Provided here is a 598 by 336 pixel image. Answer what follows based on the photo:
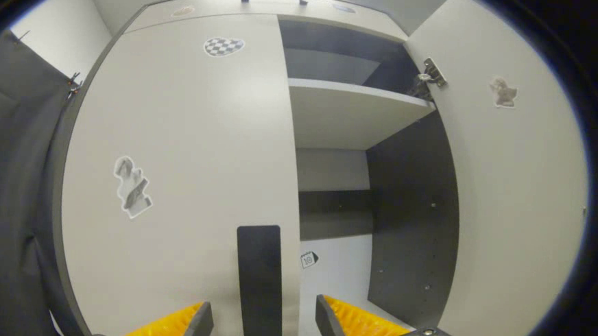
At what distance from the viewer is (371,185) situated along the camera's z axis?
0.513 m

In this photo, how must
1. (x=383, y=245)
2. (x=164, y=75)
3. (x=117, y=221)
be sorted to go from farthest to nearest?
(x=383, y=245) > (x=164, y=75) > (x=117, y=221)

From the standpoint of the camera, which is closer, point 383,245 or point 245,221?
point 245,221

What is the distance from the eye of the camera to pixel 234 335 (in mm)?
138

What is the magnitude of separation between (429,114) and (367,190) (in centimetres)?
26.5

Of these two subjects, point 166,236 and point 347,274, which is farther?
point 347,274

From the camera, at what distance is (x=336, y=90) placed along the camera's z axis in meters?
0.276

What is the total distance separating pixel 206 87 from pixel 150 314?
265 mm

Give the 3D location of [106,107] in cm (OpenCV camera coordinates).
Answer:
(-20.9, -8.9, 16.8)

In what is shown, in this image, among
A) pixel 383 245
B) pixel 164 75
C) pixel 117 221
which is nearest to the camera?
pixel 117 221

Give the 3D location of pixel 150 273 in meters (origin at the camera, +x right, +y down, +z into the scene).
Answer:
(-0.127, 0.103, 0.138)

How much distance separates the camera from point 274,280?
0.128 m

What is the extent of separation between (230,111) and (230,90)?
0.029 m

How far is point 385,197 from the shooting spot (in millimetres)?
452

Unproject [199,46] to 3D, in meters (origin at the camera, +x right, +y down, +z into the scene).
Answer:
(-0.113, -0.180, 0.217)

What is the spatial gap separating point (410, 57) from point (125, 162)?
1.501 ft

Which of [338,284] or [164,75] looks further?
[338,284]

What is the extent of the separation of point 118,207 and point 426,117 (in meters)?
0.438

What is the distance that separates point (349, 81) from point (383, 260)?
47.0 cm

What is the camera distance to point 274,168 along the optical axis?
0.620 ft

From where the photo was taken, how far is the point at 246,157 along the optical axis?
0.186 m

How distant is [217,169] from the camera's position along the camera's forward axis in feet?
0.581

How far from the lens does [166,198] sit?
160 mm
